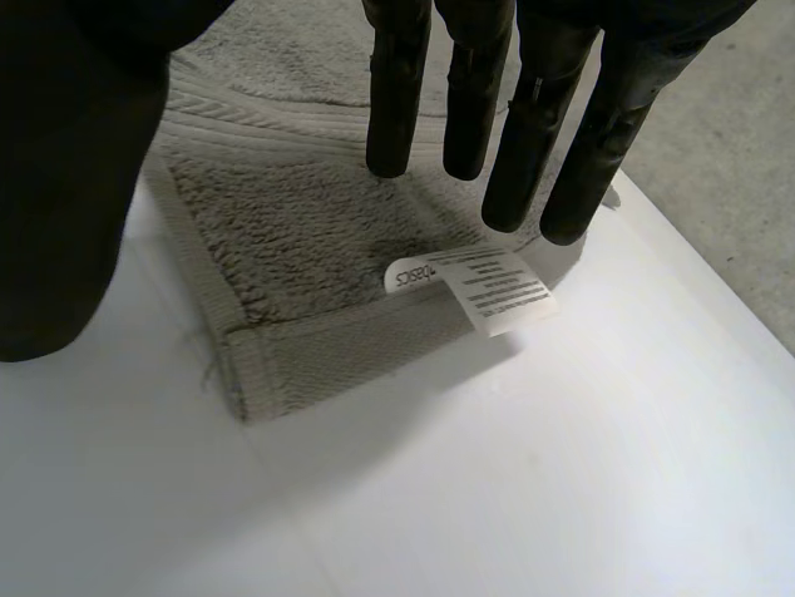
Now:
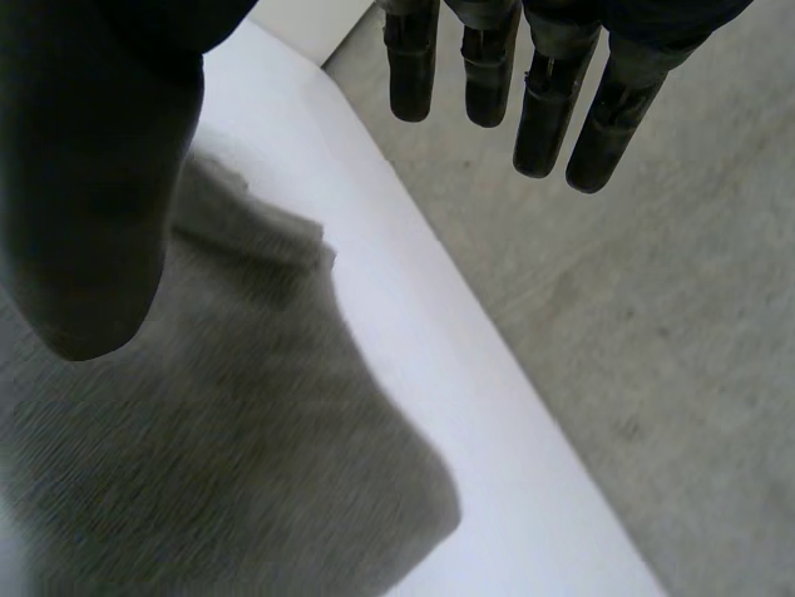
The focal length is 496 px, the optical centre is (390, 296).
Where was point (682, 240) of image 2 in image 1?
out of view
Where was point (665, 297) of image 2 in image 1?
out of view
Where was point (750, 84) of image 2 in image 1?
out of view
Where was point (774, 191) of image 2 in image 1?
out of view
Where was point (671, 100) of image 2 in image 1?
out of view
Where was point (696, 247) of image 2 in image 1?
out of view
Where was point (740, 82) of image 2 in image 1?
out of view
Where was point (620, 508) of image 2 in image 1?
[642, 178]
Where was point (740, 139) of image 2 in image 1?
out of view
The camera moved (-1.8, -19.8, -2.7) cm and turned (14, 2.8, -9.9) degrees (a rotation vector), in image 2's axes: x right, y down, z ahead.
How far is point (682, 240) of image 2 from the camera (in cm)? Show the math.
Same point in image 1: out of view, so can't triangulate
Depth: about 56.3 cm
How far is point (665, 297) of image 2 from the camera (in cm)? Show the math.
Same point in image 1: out of view, so can't triangulate
Depth: about 56.8 cm
